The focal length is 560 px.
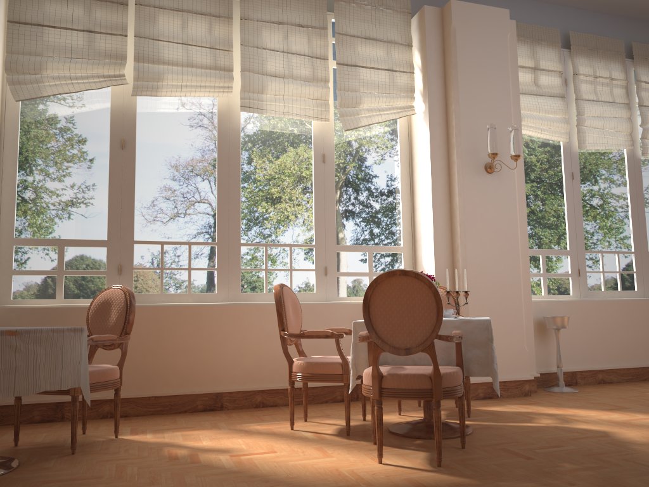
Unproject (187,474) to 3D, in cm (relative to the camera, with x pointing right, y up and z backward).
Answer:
(-63, -103, -258)

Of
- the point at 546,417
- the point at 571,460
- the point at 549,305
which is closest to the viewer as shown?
the point at 571,460

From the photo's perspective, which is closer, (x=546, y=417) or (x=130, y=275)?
(x=546, y=417)

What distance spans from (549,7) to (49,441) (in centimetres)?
616

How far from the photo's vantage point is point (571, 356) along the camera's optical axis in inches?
210

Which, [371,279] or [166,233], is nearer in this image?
[166,233]

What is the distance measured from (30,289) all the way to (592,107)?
5.56 metres

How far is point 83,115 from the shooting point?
4376 mm

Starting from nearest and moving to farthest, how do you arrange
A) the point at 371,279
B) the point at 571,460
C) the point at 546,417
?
the point at 571,460 → the point at 546,417 → the point at 371,279

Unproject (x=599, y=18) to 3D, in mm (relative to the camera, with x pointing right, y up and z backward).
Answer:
(3070, 2581, -6264)

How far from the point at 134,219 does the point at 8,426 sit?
1.68 meters

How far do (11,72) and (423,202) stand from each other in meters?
3.38

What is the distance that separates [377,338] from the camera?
2.70m

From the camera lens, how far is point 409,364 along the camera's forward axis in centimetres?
314

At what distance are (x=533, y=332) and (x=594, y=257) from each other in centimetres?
135

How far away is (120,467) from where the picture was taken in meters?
2.72

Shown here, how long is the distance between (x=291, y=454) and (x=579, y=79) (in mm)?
5008

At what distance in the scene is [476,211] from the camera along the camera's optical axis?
479 cm

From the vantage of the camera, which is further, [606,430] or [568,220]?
[568,220]

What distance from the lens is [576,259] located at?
567 cm

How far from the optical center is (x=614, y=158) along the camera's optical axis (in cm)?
599

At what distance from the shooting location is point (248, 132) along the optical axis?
477 cm

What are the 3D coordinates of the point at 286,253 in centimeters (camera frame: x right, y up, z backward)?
(-32, -3, -476)
